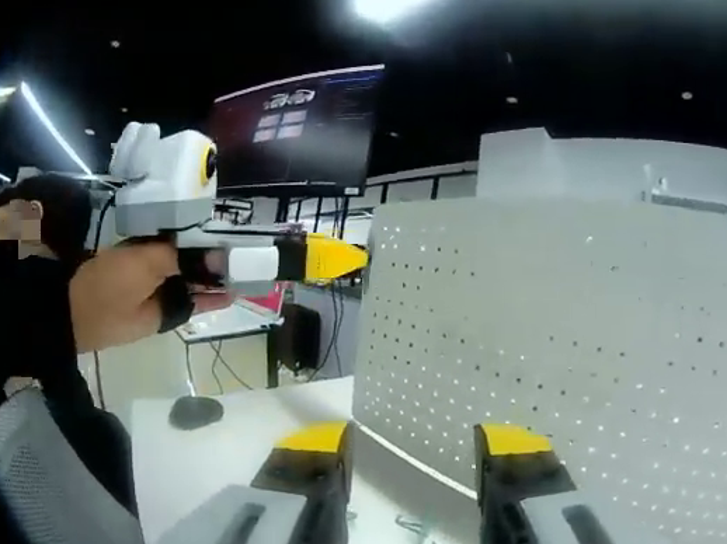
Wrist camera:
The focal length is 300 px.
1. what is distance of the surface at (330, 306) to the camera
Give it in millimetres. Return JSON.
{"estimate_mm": 2610}
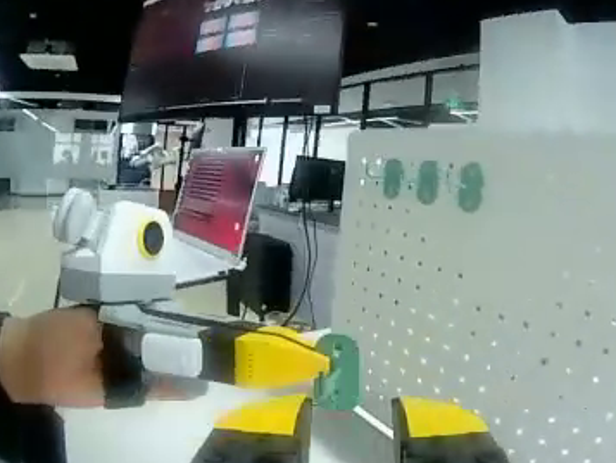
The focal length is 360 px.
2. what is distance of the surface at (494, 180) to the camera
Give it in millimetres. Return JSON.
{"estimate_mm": 290}
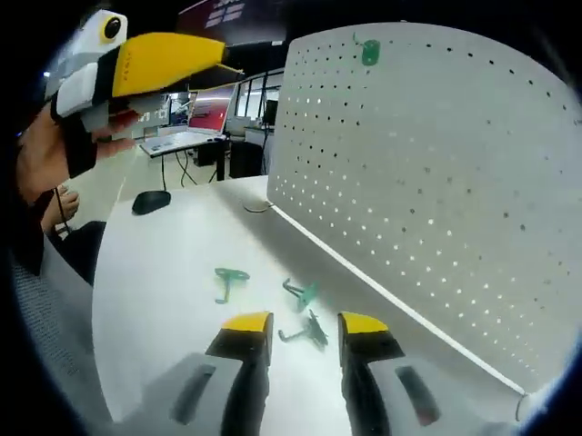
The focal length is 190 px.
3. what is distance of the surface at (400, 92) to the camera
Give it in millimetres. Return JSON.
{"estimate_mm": 160}
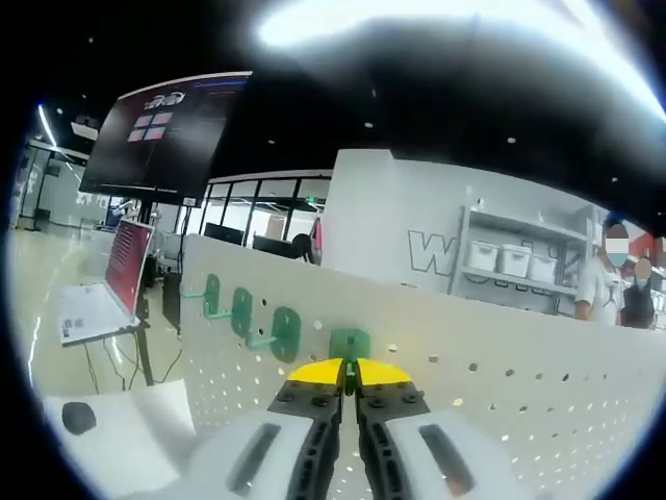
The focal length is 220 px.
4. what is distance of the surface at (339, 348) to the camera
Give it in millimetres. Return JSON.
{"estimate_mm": 127}
